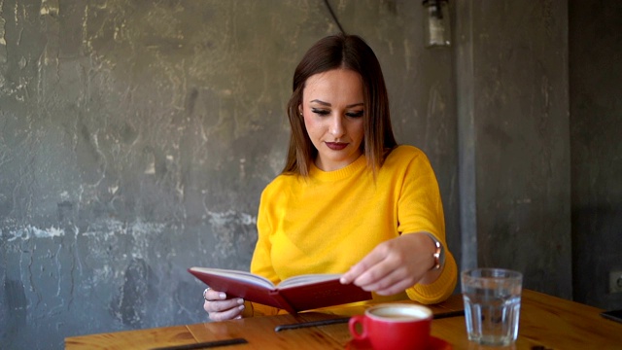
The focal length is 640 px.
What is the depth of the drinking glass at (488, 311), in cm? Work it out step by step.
Endpoints: (490, 267), (490, 346)
True size ~ 13.6 cm
Size in pixels = 346 - 267 = 79 px
Distance = focal length * true size / size in pixels = 640 * 13.6 / 79 = 110.2 cm
